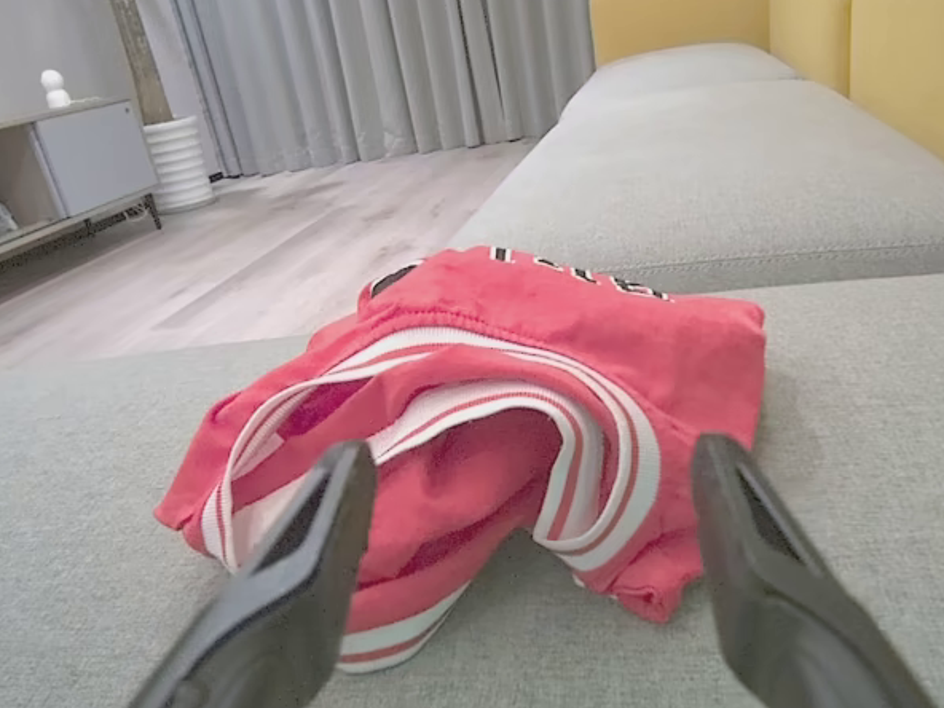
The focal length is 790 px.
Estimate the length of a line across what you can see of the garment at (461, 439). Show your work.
True size ~ 14.1 cm
Opposite edges: (415, 651), (504, 249)
Size in the image = sqrt((504 - 415)**2 + (651 - 249)**2) = 412 px
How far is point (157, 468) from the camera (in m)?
0.371
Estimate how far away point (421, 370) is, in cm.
23.1
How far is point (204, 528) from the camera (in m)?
0.242
